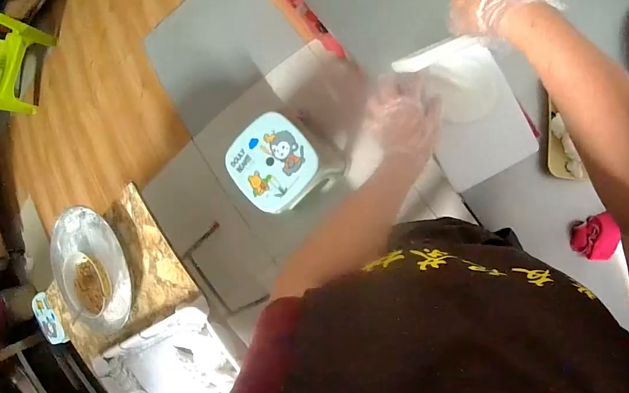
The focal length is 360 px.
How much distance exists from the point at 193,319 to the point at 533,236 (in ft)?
2.720

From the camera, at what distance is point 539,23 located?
19.6 centimetres

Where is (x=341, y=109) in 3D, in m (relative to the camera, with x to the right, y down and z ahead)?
(0.096, -0.318, 1.277)

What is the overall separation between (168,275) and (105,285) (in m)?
0.215

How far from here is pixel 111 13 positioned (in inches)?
60.04

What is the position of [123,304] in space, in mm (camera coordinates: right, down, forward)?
(-590, 321, 934)

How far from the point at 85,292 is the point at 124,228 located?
0.891 feet

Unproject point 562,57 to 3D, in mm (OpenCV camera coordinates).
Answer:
(171, -99, 193)

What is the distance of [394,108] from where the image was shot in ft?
1.516

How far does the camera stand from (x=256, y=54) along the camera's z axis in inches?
52.79

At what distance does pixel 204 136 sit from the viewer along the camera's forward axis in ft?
4.845

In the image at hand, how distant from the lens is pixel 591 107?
0.189 metres

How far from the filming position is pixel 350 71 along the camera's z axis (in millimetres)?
1256

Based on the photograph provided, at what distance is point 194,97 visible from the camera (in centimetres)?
147.5

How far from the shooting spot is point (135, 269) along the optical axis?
95.2 cm
